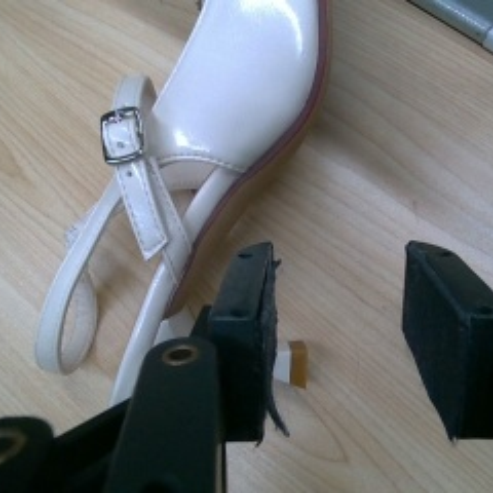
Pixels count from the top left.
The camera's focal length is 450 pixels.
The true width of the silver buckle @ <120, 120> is 1 cm.
